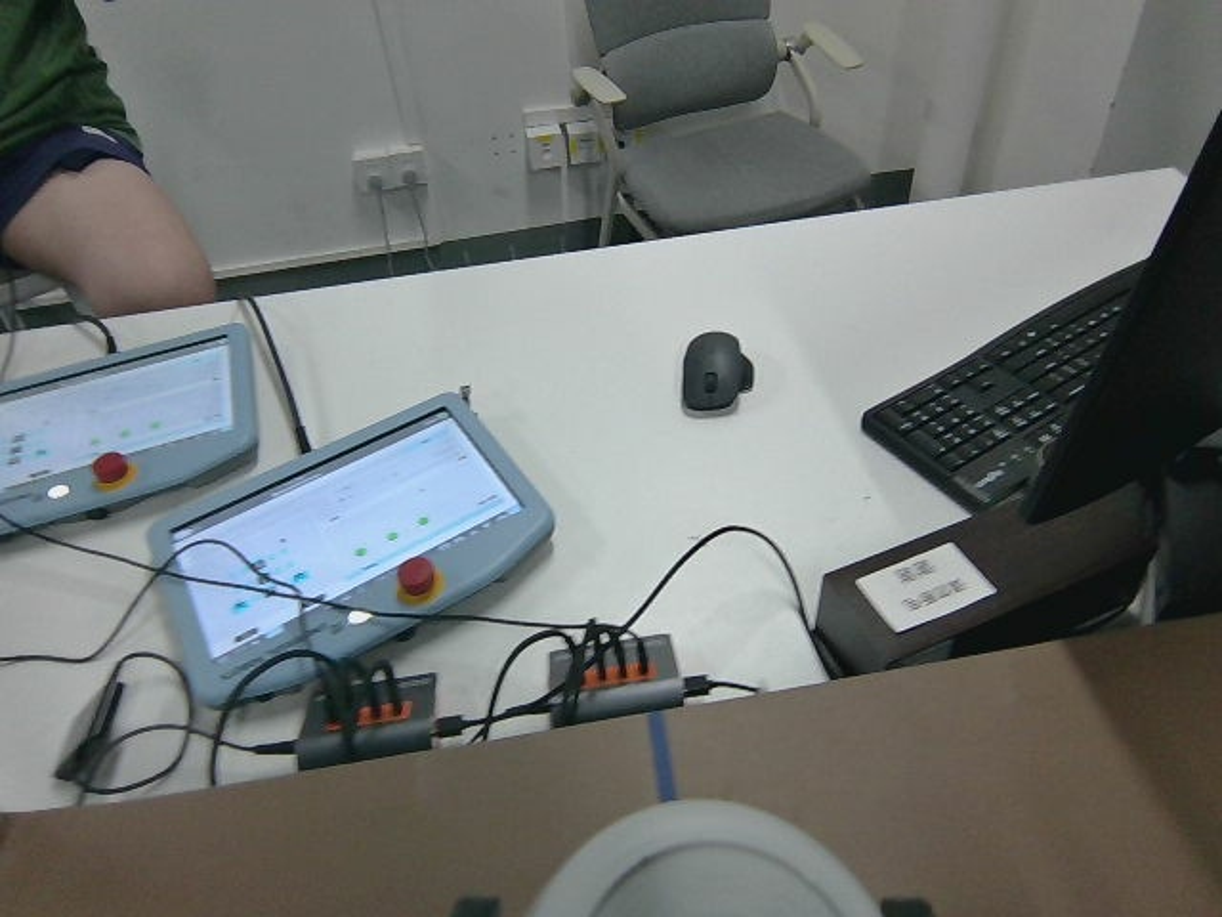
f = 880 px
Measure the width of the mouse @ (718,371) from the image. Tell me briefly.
Side to side, the width of the mouse @ (718,371) is about 74 mm.
